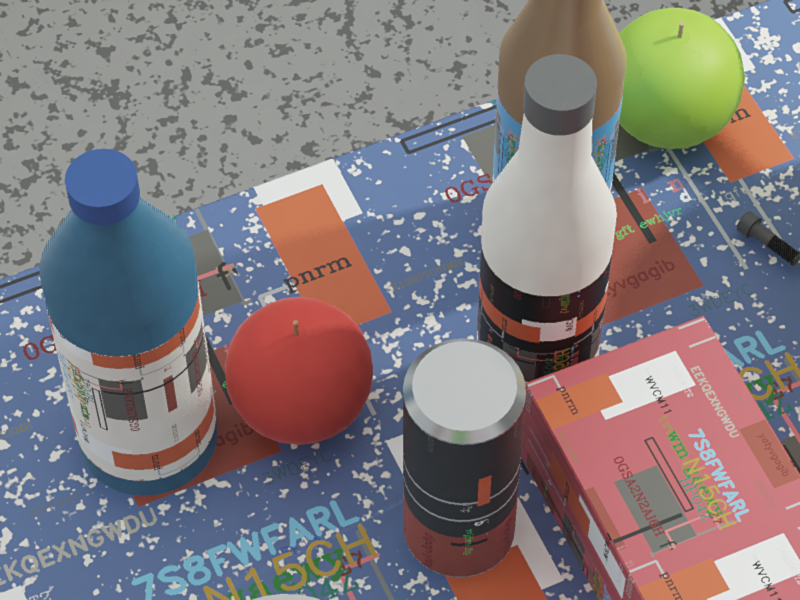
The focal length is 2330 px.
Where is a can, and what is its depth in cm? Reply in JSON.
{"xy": [461, 455], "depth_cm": 99.8}
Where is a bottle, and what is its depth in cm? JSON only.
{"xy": [548, 229], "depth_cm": 101.8}
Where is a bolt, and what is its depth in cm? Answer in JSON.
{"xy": [767, 237], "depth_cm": 119.5}
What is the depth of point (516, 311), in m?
1.066
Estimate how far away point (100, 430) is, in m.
1.079
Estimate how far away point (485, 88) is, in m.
2.069
